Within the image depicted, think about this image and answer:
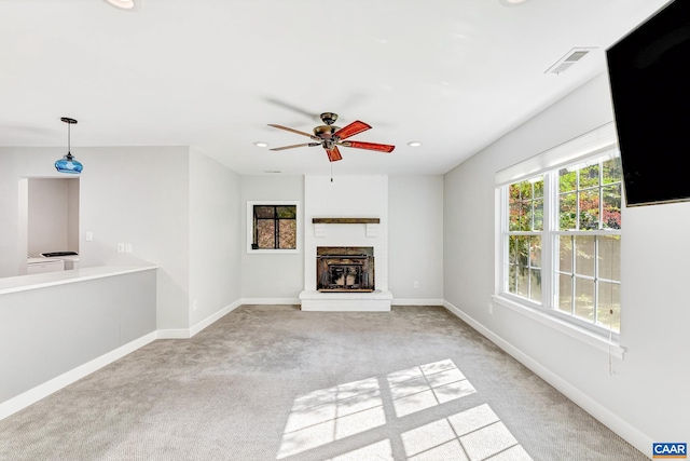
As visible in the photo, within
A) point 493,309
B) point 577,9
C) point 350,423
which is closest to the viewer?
point 577,9

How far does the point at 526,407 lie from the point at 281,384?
6.39 feet

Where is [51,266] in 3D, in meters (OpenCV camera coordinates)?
(-4.67, 0.57, 5.01)

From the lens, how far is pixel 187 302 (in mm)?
4051

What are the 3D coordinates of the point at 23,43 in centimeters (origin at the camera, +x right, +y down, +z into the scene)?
(-190, -110, 186)

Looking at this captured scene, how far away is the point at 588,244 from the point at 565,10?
5.73 ft

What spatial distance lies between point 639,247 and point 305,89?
247cm

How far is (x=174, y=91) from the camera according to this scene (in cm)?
249

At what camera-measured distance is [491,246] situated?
13.0ft

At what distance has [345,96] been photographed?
256cm

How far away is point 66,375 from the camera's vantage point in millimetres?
2773

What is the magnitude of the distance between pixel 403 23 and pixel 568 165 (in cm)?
191

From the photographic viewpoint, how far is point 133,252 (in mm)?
4023

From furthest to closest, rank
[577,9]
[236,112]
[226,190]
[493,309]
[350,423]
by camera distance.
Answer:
1. [226,190]
2. [493,309]
3. [236,112]
4. [350,423]
5. [577,9]

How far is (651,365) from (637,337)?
0.52 feet

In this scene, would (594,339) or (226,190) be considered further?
(226,190)

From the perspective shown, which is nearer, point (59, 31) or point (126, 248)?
point (59, 31)

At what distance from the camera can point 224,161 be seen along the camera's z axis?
4.88m

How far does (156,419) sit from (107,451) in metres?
0.35

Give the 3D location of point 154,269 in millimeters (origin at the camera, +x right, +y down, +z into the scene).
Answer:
(-2411, 492, 3992)

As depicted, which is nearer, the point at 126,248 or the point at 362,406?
the point at 362,406

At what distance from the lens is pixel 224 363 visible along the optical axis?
10.6 ft

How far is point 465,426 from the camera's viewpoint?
7.00 ft
